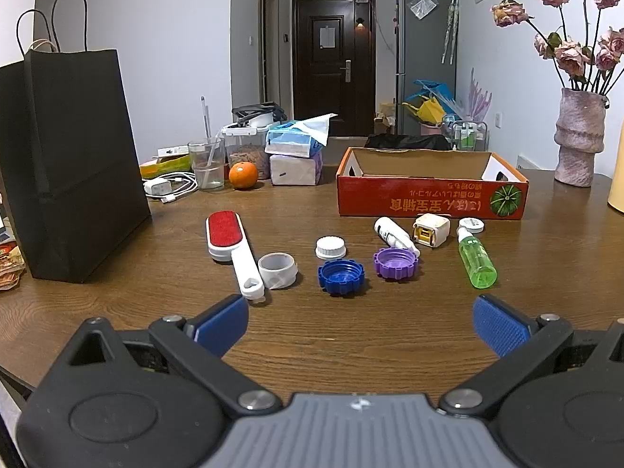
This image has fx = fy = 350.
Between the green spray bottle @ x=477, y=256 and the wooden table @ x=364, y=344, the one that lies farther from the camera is the green spray bottle.
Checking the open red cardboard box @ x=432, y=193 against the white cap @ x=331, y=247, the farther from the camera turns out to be the open red cardboard box.
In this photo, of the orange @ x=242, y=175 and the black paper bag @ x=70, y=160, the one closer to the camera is the black paper bag.
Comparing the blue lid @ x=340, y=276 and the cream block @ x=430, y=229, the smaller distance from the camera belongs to the blue lid.
